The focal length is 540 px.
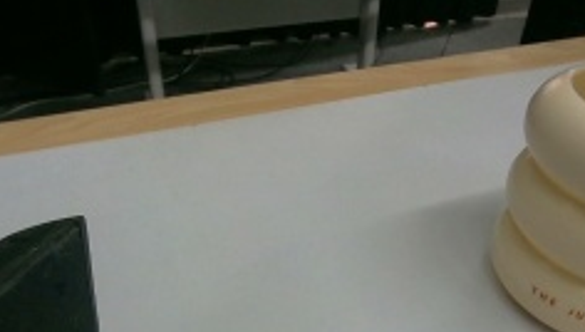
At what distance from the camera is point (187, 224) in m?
0.30

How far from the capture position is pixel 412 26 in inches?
100.72

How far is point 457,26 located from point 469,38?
0.15 metres

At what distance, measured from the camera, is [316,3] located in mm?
1817

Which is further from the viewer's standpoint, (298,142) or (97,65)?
(97,65)

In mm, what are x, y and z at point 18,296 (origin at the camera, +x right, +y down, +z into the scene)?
(-34, 16, 67)

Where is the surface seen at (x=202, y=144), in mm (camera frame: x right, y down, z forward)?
(-62, -14, 376)

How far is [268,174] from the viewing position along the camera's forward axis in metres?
0.34

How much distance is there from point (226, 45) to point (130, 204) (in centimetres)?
194.1

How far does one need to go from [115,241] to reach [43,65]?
162.4cm

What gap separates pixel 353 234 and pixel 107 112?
264 mm

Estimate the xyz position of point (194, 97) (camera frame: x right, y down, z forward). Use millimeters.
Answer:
(-86, -59, 488)

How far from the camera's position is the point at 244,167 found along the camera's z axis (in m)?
0.35

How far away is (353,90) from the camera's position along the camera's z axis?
505mm

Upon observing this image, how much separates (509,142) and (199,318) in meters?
0.26

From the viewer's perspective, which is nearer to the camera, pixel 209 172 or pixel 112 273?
pixel 112 273

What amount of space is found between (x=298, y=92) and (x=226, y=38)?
174.7cm

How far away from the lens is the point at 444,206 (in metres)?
0.32

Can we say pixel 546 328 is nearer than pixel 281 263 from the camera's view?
Yes

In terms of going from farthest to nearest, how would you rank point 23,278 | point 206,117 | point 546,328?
1. point 206,117
2. point 546,328
3. point 23,278

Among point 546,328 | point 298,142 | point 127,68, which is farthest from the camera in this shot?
point 127,68

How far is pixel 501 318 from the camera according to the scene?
240 mm

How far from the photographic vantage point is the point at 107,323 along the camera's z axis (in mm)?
237
